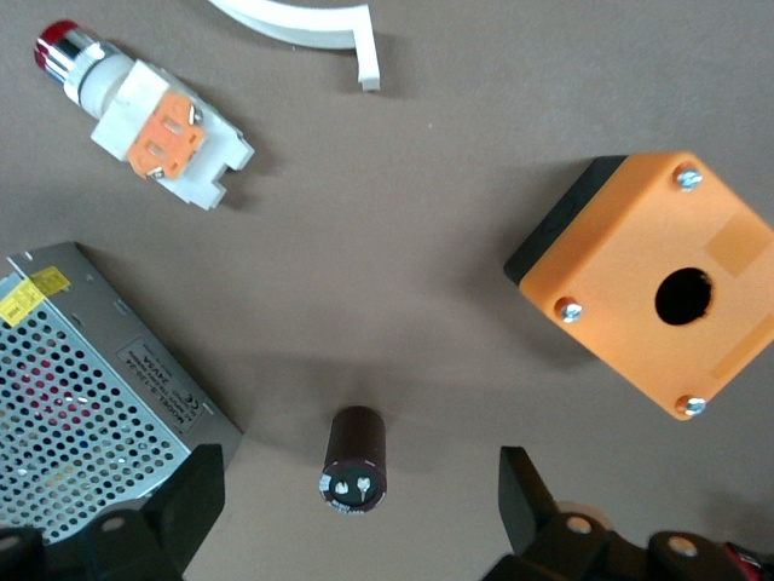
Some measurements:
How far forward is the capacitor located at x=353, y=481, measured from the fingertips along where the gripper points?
38 mm along the approach axis.
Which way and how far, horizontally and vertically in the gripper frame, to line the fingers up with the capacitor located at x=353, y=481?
Go 6 mm left and 22 mm down.
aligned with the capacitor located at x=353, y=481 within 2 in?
Yes.
